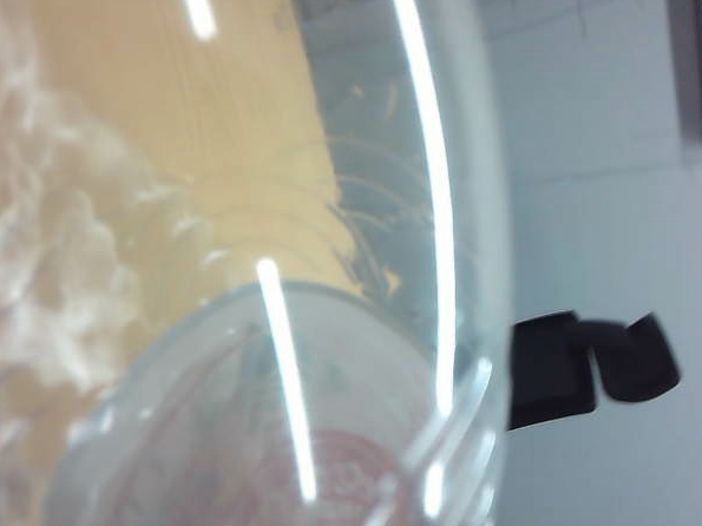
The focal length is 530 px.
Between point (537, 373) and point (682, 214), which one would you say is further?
point (682, 214)

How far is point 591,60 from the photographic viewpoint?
1.433 metres

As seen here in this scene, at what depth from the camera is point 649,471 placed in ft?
5.856

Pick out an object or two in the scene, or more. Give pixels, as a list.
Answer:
- clear bottle (263, 341)

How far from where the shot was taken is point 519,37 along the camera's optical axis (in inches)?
57.46

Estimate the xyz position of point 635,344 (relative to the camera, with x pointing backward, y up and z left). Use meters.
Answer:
(-1.179, -0.180, -0.623)

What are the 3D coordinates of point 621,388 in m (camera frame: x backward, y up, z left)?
(-1.110, -0.260, -0.558)

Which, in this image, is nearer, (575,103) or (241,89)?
(241,89)

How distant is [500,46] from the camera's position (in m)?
1.478

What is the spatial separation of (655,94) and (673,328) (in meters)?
0.692

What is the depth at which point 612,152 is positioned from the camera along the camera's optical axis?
4.904ft

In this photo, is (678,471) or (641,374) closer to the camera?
(641,374)

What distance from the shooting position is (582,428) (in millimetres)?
1781

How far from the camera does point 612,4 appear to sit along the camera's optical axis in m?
1.381

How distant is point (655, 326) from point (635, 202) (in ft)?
1.499

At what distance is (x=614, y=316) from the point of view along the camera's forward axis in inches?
64.71

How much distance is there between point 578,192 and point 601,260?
21.7 centimetres

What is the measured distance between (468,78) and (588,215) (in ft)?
1.719
